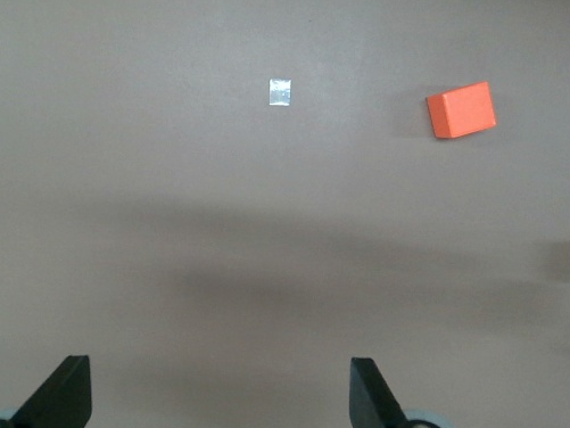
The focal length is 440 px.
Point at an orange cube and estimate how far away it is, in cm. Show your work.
Pixel: (462, 110)
Edges: (456, 89), (468, 133)
Apparent span = √((468 − 456)² + (133 − 89)²) = 46 px
Real span ≈ 4.9 cm
Depth = focal length × real span / apparent span = 440 × 4.9 / 46 = 46.9 cm
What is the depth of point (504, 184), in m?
0.527
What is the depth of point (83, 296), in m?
0.567
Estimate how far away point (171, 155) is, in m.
0.536
